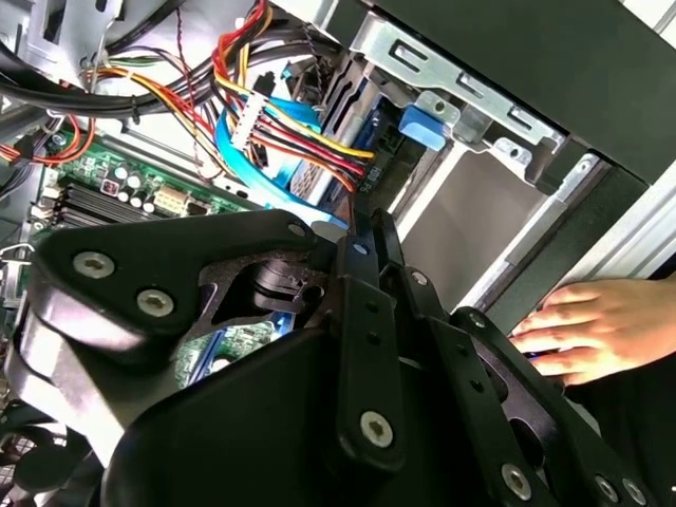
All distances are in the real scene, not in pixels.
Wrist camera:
Operator: How much is the distance from the point at (548,354) to the point at (87,207)?
Robot: I get 42 centimetres.
Operator: Which lies at the greater depth: the point at (382,367) or the point at (87,207)?
Robot: Probably the point at (87,207).
Operator: Which object has the greater depth, the point at (352,395) or the point at (194,176)?
Robot: I think the point at (194,176).
Operator: Is the point at (548,354) at less than 88 centimetres from the camera? Return a boolean.
Robot: true
Operator: what is distance of the point at (283,383) to the camera
Robot: Approximately 7 centimetres.
Operator: camera to the point at (181,165) distance pls
Robot: 30 centimetres from the camera.
